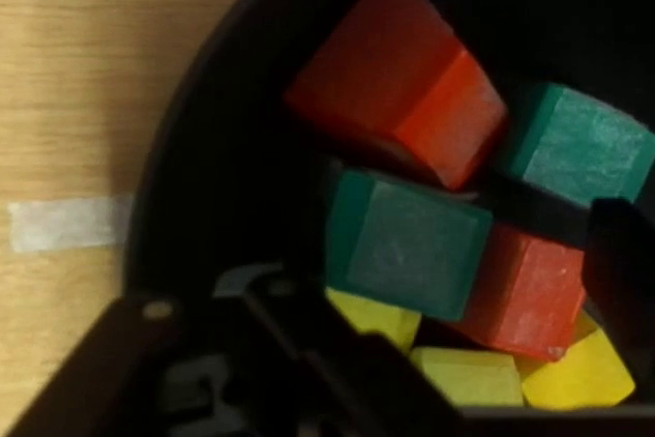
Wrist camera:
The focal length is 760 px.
A person stands across from the camera looking straight at it. To that person, is the smaller green block located at (593, 148) on the left or right side of the red wedge? Answer: left
To shift a zoomed-in viewing window from the red block located at (537, 297) over to the red wedge, would the window move right or left? Answer: left
